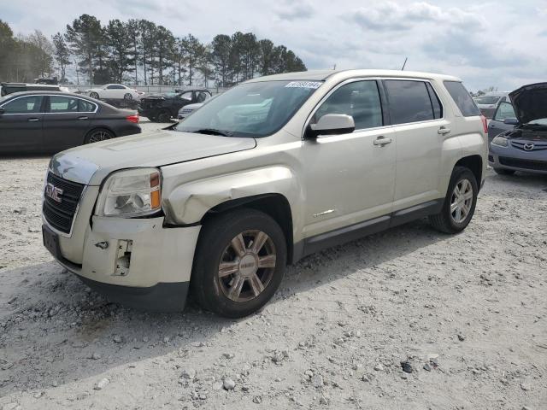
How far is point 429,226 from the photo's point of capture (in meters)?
5.64

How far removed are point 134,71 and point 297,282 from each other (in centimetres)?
6905

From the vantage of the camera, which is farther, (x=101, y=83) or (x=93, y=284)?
(x=101, y=83)

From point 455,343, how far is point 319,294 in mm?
1124

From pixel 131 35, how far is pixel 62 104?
202ft

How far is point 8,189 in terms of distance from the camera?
6957 millimetres

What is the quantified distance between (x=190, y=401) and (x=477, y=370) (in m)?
1.72

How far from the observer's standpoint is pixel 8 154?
1027 cm

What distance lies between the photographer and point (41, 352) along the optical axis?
9.61ft

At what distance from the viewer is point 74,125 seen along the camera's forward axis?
10.0 m

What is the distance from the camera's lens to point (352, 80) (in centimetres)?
409

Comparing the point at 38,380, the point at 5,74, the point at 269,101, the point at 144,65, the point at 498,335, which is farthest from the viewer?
the point at 144,65

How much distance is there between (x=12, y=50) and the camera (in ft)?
190

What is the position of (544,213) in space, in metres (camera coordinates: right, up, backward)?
(3.84, -0.13, -6.52)

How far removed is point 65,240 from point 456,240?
13.5ft

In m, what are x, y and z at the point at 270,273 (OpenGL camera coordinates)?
(-0.02, -0.52, -3.46)

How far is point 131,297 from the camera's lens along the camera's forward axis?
2941mm

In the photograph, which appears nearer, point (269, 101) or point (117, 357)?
point (117, 357)

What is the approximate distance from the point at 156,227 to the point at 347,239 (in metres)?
1.84

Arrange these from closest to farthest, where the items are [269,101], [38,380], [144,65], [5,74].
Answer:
1. [38,380]
2. [269,101]
3. [5,74]
4. [144,65]

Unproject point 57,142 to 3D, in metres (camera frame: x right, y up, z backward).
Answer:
(-4.68, 1.36, -9.98)

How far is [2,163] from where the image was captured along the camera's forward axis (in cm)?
927

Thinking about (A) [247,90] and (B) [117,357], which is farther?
(A) [247,90]
